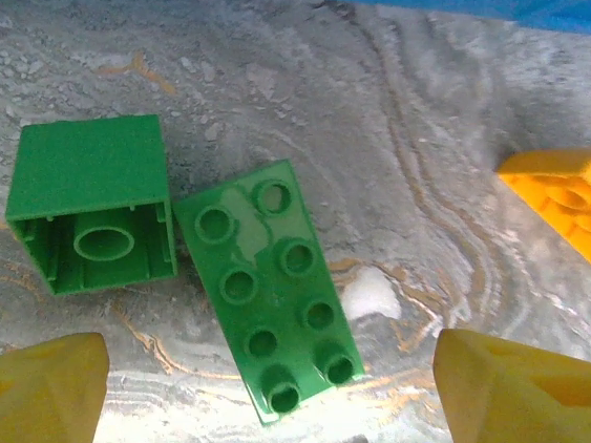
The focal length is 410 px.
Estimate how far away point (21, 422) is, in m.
0.063
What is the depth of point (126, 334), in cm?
11.6
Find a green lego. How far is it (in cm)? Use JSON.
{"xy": [88, 208], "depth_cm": 8.2}
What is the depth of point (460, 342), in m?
0.081
